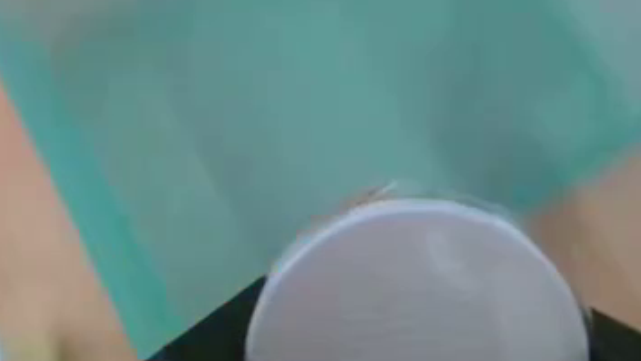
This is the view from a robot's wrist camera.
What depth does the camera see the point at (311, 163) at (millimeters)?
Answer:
272 millimeters
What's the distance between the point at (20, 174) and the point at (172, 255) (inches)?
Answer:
3.0 inches
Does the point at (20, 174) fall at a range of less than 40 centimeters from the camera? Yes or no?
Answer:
Yes
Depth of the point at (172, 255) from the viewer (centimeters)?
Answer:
25.4 centimeters
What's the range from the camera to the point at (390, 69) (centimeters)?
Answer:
29.2 centimeters
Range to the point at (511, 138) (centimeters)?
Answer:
28.5 centimeters
